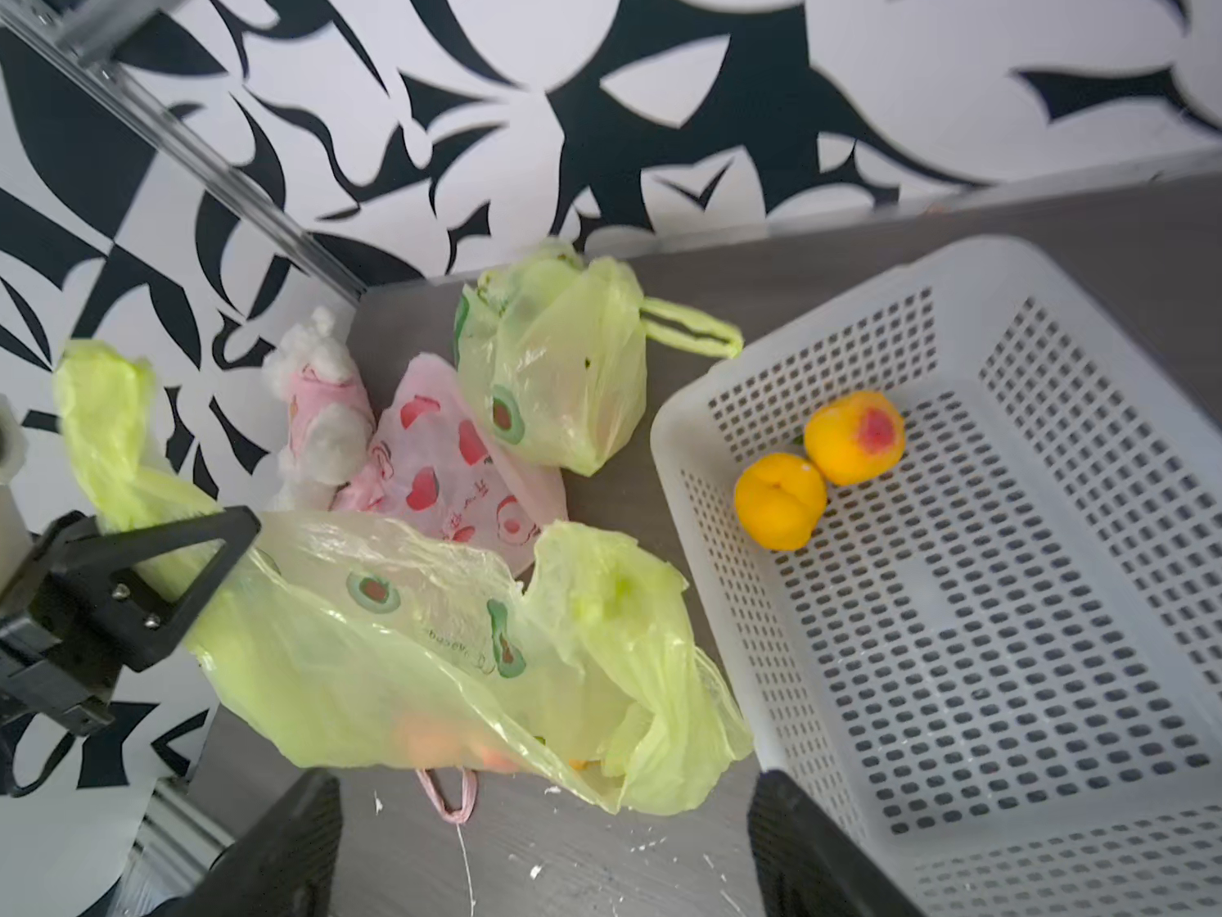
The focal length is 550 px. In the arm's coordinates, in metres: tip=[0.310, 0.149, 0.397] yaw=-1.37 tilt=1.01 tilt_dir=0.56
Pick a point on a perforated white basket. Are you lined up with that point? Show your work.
Perforated white basket: at (1049, 663)
Where the gripper would land if it went straight down: (822, 780)
Error right in the image ≈ 0.146 m
Error up in the image ≈ 0.063 m
Image right, in the arm's axes = (cos(yaw), sin(yaw)) = (cos(-1.37), sin(-1.37)) = (0.199, -0.980)
Image up, in the arm's axes = (-sin(yaw), cos(yaw)) = (0.980, 0.199)
Move = error right × image right + error up × image up = 0.146 × (0.199, -0.980) + 0.063 × (0.980, 0.199) = (0.091, -0.131) m
Goal = tip + move = (0.310, 0.149) + (0.091, -0.131) = (0.401, 0.018) m
Length of the move = √(0.091² + (-0.131)²) = 0.160 m
Lined up (within 0.02 m)? 0.160 ≥ 0.02, so no
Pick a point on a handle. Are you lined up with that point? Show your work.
Handle: at (711, 332)
Where the gripper would land if it went straight down: (822, 780)
Error right in the image ≈ -0.006 m
Error up in the image ≈ 0.260 m
Image right, in the arm's axes = (cos(yaw), sin(yaw)) = (cos(-1.37), sin(-1.37)) = (0.199, -0.980)
Image up, in the arm's axes = (-sin(yaw), cos(yaw)) = (0.980, 0.199)
Move = error right × image right + error up × image up = -0.006 × (0.199, -0.980) + 0.260 × (0.980, 0.199) = (0.254, 0.058) m
Goal = tip + move = (0.310, 0.149) + (0.254, 0.058) = (0.564, 0.207) m
Length of the move = √(0.254² + 0.058²) = 0.261 m
Lined up (within 0.02 m)? 0.261 ≥ 0.02, so no
